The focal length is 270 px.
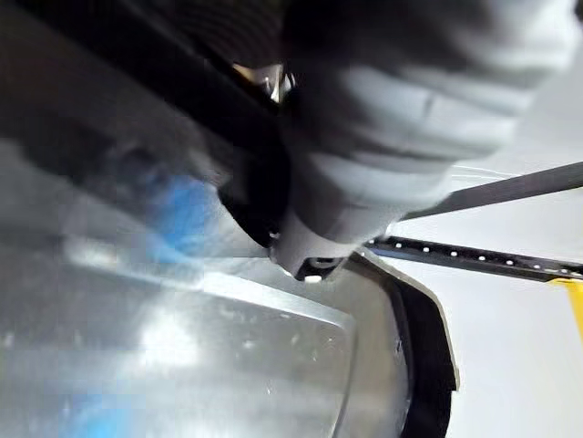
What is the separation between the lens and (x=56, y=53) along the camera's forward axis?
82 millimetres

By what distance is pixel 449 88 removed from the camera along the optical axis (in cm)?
6.0

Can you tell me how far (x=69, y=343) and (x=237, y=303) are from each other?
0.08 meters

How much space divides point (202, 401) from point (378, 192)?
157mm

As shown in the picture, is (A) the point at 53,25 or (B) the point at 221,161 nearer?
(A) the point at 53,25

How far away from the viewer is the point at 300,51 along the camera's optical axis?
0.07m

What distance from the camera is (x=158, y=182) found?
4.44 inches

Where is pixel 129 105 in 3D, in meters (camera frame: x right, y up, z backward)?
(-0.058, 0.042, -0.095)

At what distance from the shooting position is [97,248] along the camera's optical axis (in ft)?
0.37

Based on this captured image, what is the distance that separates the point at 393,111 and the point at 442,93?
11mm

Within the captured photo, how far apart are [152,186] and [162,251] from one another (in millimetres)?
32

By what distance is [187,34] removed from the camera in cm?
7.7

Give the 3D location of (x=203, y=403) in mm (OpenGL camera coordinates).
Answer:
(-55, -102, -159)

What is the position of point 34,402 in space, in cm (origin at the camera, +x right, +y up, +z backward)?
(-11.2, -7.4, -11.4)

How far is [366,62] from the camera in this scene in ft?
0.20

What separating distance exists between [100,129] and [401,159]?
0.338ft

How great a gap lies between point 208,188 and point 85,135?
4.6 cm

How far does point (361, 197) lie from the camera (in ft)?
0.27

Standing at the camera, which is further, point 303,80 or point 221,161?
point 221,161

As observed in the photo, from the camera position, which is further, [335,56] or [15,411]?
[15,411]

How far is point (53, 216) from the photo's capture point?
0.356 ft
